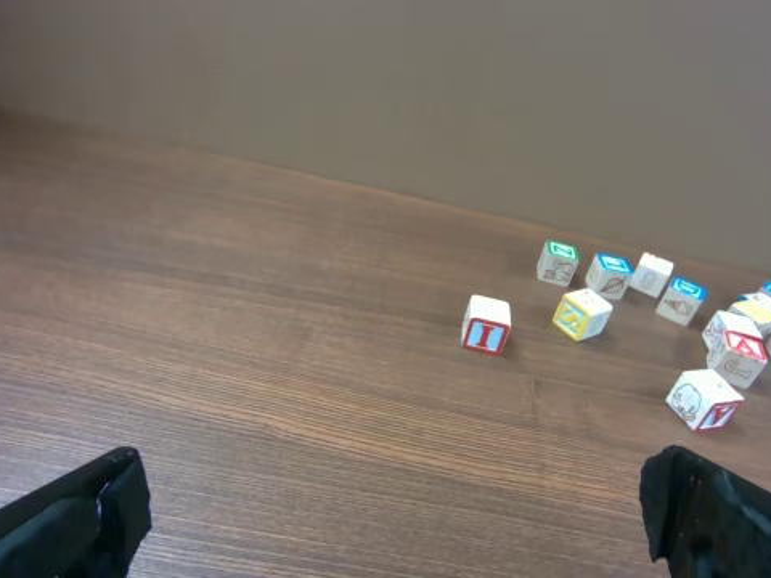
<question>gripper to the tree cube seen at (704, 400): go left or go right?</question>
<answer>Right</answer>
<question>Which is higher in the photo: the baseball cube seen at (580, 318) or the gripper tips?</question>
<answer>The baseball cube seen at (580, 318)</answer>
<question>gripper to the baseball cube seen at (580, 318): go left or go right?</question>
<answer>Right</answer>
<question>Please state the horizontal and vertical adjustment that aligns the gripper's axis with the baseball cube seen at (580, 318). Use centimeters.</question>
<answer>14.2 cm to the right; 13.5 cm down</answer>
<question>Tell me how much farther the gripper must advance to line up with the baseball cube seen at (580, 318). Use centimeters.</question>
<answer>Approx. 30.0 cm</answer>
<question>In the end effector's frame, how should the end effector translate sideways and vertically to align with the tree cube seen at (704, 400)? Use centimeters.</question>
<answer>20.4 cm to the right; 15.1 cm down</answer>
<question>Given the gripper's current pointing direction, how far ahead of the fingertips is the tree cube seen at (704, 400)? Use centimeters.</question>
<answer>Approx. 21.4 cm</answer>
